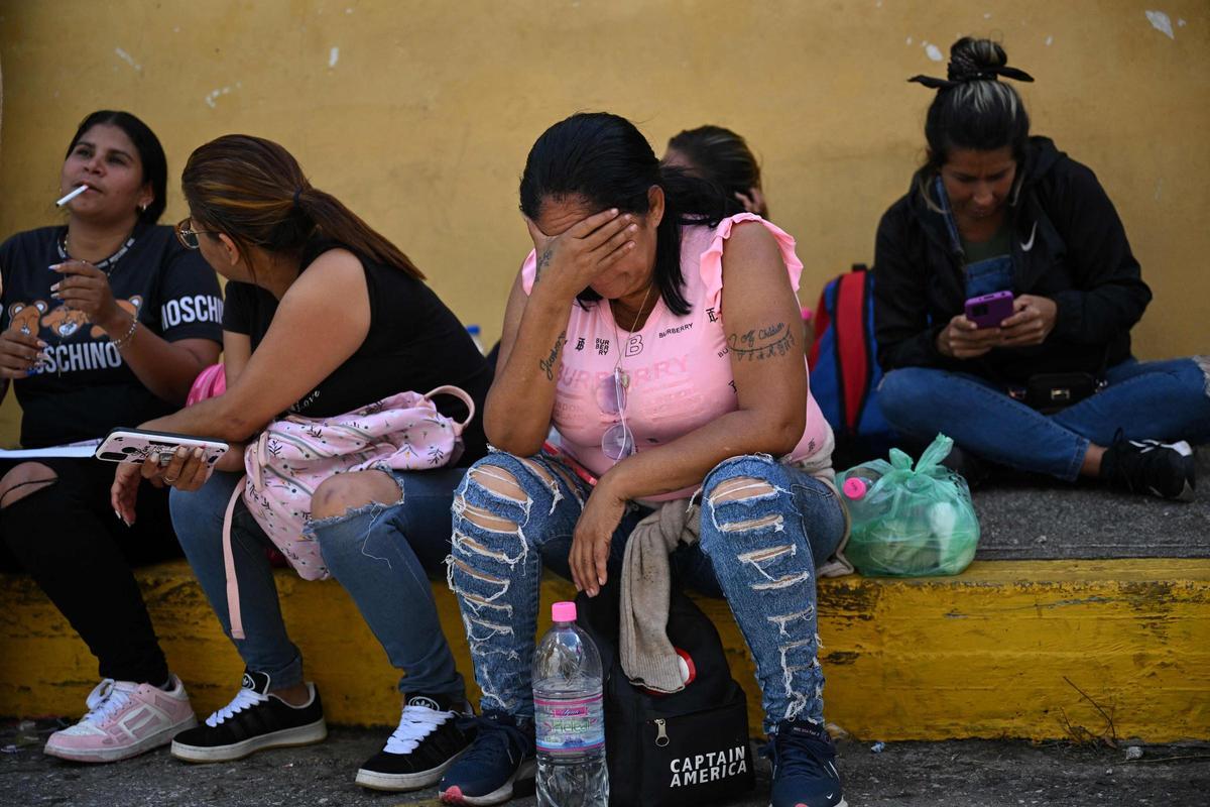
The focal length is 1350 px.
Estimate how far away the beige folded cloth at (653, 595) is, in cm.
278.3
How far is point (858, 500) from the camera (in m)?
3.268
